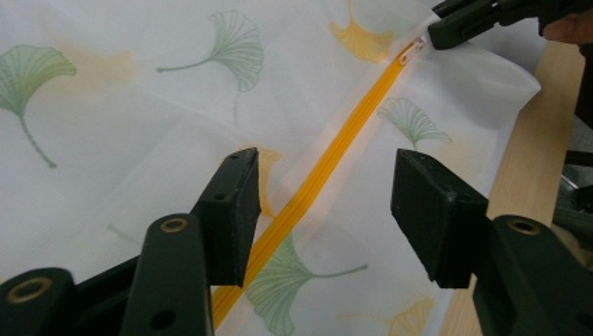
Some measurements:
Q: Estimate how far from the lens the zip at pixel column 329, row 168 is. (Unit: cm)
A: 17.8 centimetres
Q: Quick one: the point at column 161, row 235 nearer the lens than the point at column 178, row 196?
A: yes
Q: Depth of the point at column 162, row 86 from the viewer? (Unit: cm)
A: 16.7 centimetres
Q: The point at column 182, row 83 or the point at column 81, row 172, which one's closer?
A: the point at column 81, row 172
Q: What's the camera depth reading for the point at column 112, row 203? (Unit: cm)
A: 14.0 centimetres
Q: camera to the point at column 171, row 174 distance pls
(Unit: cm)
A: 15.2 centimetres
